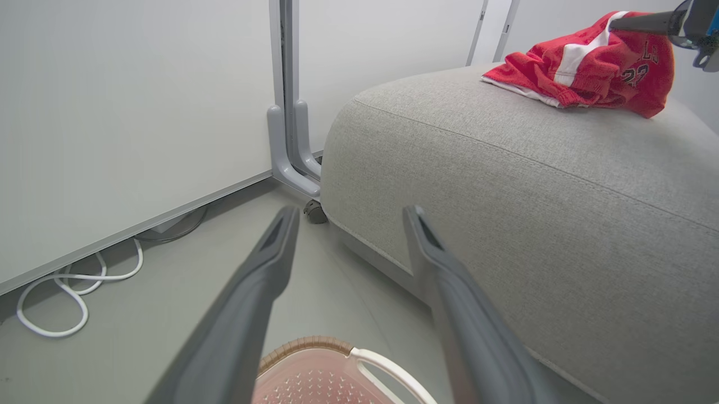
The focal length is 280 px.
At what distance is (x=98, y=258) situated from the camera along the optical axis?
51.0 centimetres

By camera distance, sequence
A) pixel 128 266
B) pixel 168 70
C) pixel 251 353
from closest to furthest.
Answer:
pixel 251 353
pixel 168 70
pixel 128 266

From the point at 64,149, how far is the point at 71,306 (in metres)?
0.268

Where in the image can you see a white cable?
[73,286]

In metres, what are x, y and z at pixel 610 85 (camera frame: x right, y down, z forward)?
(0.308, -0.133, 0.324)

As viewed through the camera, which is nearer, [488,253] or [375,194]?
[488,253]

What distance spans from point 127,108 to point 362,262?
0.489 metres

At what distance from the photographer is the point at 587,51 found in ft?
0.959

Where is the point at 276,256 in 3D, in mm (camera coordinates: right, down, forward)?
(-24, 18, 80)

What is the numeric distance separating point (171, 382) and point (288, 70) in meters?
0.663

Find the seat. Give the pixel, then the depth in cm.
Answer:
(533, 197), 27.0 cm

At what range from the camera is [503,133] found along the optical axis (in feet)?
0.996

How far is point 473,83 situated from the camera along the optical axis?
41.9 centimetres

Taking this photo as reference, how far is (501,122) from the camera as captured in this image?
0.315 meters

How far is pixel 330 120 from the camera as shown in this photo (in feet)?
2.615

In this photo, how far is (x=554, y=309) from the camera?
0.927 feet

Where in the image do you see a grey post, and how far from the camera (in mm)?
(291, 109), 673 mm

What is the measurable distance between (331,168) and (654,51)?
1.409 feet

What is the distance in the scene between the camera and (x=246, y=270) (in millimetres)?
75

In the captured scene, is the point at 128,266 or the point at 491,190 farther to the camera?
the point at 128,266
